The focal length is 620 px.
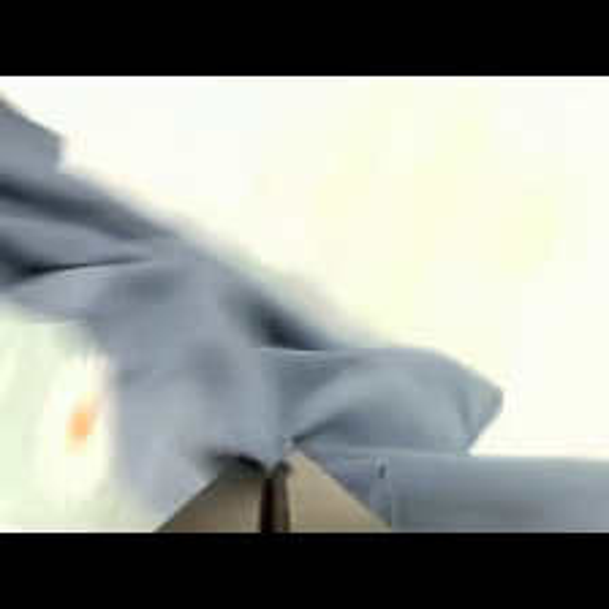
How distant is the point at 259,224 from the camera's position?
557 millimetres

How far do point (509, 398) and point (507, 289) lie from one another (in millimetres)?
78

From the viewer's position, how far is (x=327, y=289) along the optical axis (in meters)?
0.519

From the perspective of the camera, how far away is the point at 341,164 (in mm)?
524

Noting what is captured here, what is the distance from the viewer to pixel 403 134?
1.624 feet

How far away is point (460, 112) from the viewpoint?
47.5cm

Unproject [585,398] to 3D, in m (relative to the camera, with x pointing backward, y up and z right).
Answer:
(-0.421, -0.040, 0.216)

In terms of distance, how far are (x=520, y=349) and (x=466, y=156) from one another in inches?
5.90

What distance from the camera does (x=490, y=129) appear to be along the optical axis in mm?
462

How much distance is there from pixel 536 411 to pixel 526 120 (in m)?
0.209

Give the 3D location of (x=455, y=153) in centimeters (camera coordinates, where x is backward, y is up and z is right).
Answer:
(-47.3, 14.0, 14.5)

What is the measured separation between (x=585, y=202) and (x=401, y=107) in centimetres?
16.1

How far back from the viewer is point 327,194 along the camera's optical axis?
0.529 m

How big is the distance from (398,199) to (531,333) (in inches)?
5.72

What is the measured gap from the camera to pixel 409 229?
0.490 meters

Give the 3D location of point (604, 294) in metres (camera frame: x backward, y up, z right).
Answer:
(-0.419, 0.029, 0.228)

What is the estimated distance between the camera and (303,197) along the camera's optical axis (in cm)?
54.1

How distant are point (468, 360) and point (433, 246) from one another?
92 millimetres
